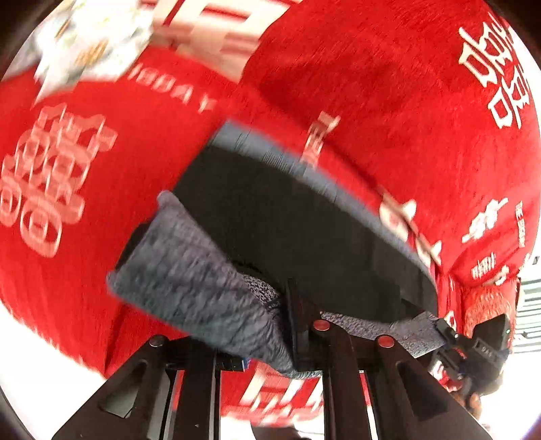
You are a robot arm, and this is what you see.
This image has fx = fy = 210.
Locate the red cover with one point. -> [372, 68]
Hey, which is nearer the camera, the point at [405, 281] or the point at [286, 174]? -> the point at [286, 174]
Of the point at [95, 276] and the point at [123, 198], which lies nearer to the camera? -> the point at [95, 276]
